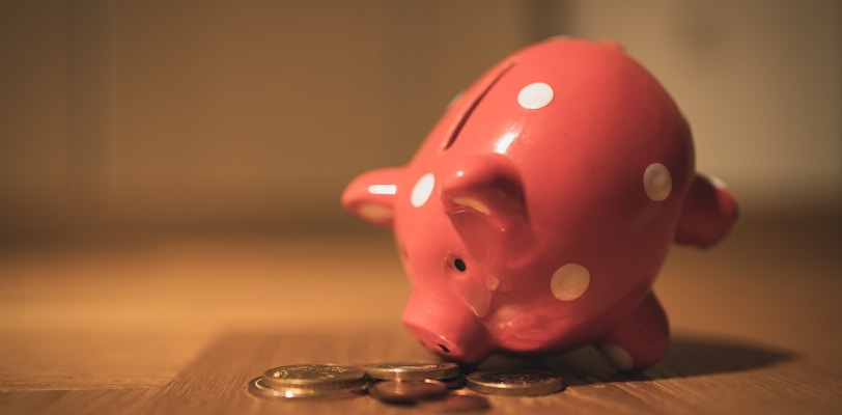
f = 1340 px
**Taking depth into account, what's the distance between the copper coin at pixel (304, 391) and the coin slot at pixel (473, 107)? [inches]**
3.3 inches

**Quick check: how far is the stack of coin at pixel (404, 383) from the piggy bank at pixel (548, 210)? [inches]**
2.0 inches

**How distant is pixel (633, 223) from pixel (545, 71)? [inches]**
1.8 inches

